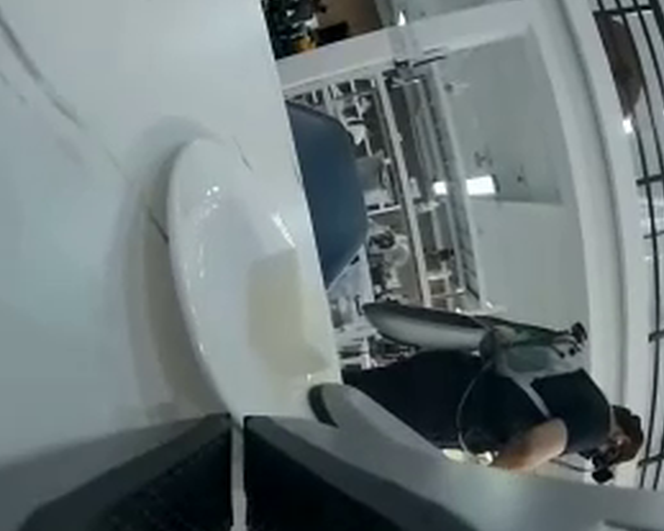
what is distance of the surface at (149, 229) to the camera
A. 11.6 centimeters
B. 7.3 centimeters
A
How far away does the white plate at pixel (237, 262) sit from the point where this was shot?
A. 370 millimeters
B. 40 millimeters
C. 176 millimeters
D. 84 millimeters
C
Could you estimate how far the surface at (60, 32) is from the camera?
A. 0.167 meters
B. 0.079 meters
B
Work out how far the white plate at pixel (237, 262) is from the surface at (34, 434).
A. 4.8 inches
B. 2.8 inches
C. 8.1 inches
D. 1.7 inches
A
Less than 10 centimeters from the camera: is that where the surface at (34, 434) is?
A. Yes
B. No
A
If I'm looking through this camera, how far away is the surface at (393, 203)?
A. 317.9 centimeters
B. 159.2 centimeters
A
